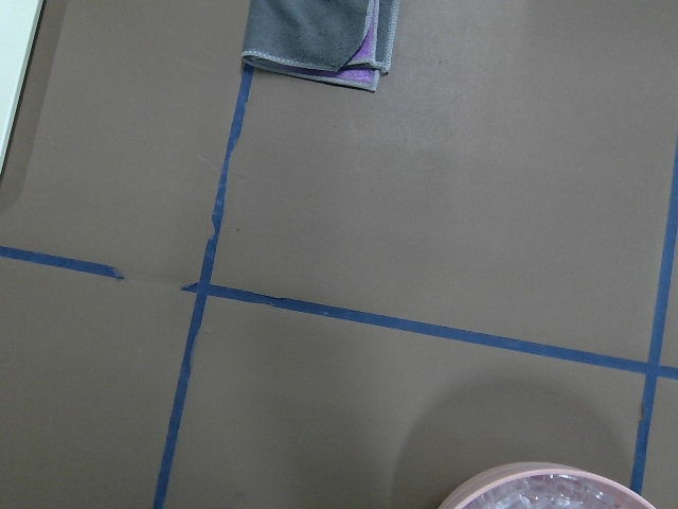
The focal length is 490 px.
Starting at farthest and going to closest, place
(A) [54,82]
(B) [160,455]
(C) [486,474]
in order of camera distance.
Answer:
(A) [54,82]
(B) [160,455]
(C) [486,474]

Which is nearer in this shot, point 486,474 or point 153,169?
point 486,474

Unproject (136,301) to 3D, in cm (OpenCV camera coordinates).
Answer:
(-18.6, 4.4, 44.6)

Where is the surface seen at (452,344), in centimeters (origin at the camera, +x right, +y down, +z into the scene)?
(9.9, 8.1, 43.2)

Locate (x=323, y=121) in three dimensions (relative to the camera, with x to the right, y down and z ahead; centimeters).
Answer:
(-1.5, -12.1, 45.2)

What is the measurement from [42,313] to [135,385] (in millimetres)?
109

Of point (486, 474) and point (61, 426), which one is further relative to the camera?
point (61, 426)

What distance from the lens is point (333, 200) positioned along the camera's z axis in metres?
0.45

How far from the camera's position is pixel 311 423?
432mm

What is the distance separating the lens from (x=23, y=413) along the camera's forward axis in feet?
1.45

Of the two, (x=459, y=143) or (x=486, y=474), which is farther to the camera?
(x=459, y=143)

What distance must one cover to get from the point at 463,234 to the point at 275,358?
201 mm

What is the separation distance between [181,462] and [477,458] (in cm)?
25.9

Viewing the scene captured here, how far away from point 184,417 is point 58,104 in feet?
1.03

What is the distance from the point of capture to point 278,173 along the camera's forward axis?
1.477 feet

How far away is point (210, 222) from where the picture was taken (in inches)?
17.68

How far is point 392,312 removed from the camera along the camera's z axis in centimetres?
43.7

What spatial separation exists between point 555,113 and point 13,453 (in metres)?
0.58

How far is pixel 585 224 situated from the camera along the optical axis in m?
0.44

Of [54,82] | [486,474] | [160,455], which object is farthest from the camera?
[54,82]

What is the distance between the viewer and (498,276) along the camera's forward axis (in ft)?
1.43

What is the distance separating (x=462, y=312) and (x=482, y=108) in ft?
0.61

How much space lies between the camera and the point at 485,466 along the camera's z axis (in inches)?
16.62
